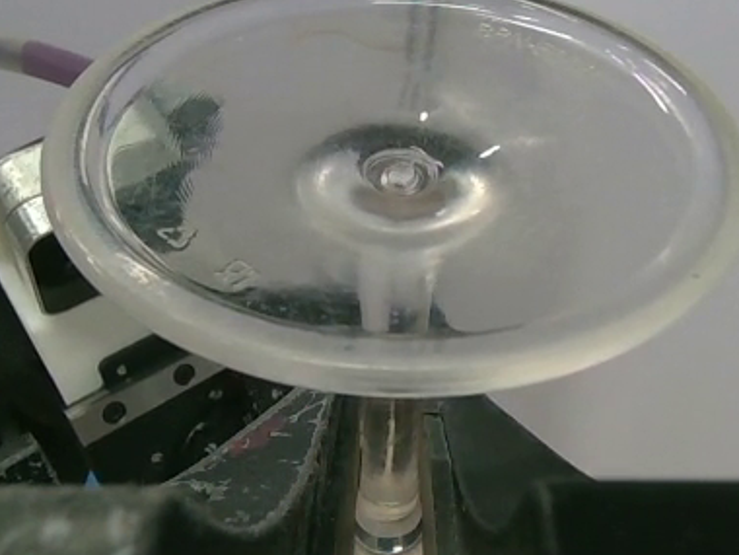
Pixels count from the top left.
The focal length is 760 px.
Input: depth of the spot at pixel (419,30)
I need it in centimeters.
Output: 13.8 cm
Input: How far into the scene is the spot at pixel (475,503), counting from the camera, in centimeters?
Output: 7.1 cm
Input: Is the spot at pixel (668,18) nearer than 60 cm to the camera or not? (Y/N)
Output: Y
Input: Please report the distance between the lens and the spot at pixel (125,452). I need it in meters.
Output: 0.212 m
